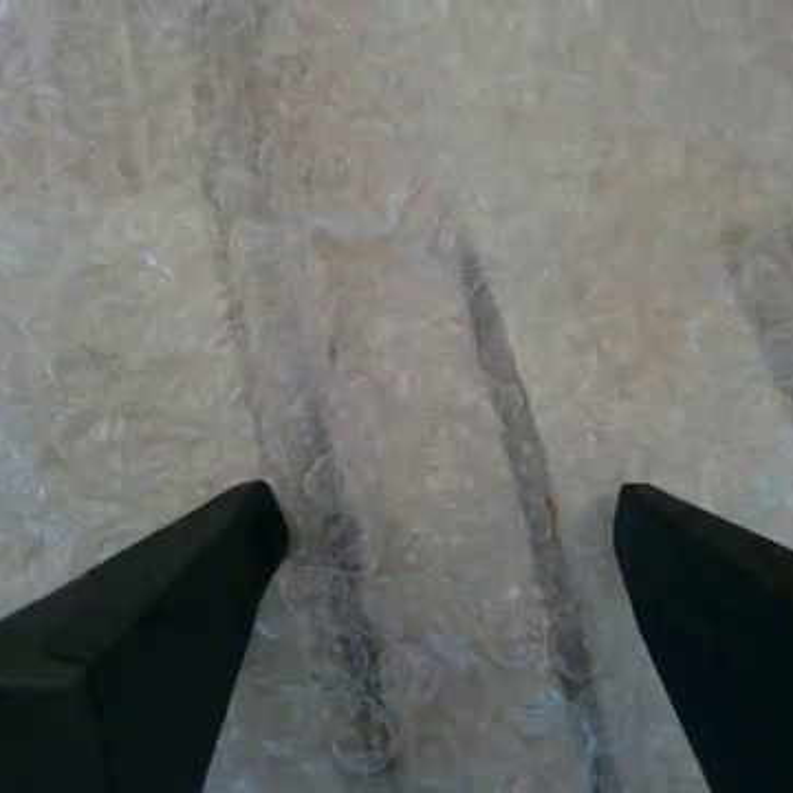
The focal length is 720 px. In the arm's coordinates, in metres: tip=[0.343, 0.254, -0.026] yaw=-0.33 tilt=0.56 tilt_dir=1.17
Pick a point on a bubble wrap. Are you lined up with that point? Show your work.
Bubble wrap: at (441, 261)
Spot straight below the gripper: (449, 522)
Offset right in the image ≈ 0.000 m
Offset up in the image ≈ 0.044 m
Image right, in the arm's axes = (cos(yaw), sin(yaw)) = (cos(-0.33), sin(-0.33)) = (0.946, -0.324)
Image up, in the arm's axes = (-sin(yaw), cos(yaw)) = (0.324, 0.946)
Move = offset right · image right + offset up · image up = 0.000 · (0.946, -0.324) + 0.044 · (0.324, 0.946) = (0.014, 0.042) m
Target = tip + move = (0.343, 0.254) + (0.014, 0.042) = (0.357, 0.296) m
Length of the move = √(0.014² + 0.042²) = 0.044 m
Lined up (within 0.02 m)? 0.044 ≥ 0.02, so no
